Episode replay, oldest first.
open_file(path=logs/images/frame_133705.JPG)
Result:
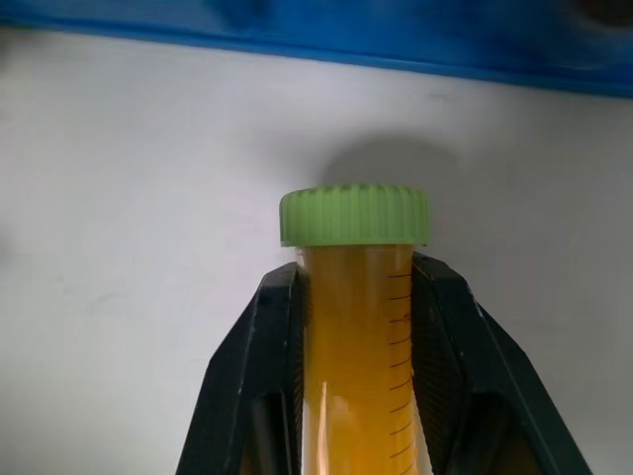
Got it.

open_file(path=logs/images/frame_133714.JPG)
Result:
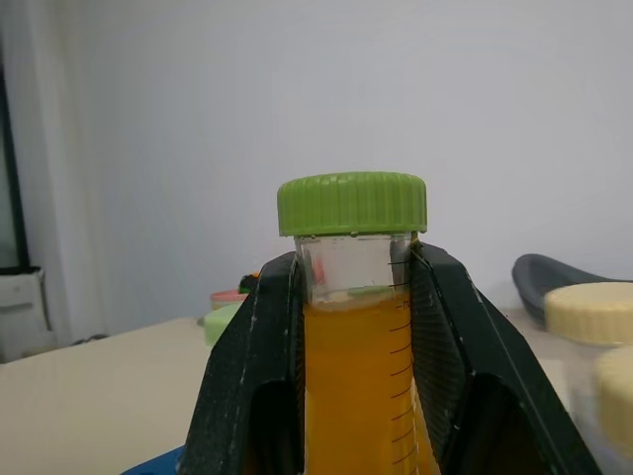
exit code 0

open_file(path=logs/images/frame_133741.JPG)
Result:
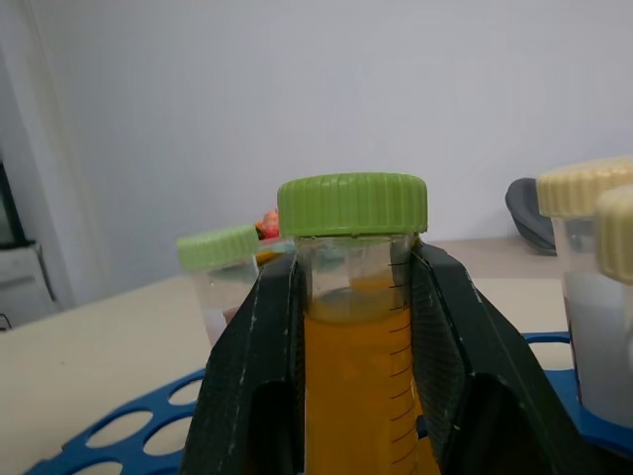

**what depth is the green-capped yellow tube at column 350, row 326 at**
Its depth is about 8.2cm.

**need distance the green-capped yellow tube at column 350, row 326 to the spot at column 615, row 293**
Around 8.1cm, point to point.

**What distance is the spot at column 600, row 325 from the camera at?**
Close to 11.4cm.

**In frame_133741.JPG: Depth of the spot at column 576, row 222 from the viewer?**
11.7cm or so.

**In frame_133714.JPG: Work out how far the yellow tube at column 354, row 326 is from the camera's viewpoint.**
8.2cm or so.

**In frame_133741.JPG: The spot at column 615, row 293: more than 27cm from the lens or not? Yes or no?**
no

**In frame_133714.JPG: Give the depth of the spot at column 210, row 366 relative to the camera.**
I'd say 6.3cm.

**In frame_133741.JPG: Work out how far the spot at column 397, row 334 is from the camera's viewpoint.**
Looks like 8.4cm.

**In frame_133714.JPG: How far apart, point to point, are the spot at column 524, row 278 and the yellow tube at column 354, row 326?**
My estimate is 46.6cm.

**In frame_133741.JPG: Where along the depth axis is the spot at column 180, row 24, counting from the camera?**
Close to 83.2cm.

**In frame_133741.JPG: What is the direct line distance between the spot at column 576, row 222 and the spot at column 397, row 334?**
I get 7.4cm.

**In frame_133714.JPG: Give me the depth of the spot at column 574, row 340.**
Close to 13.2cm.

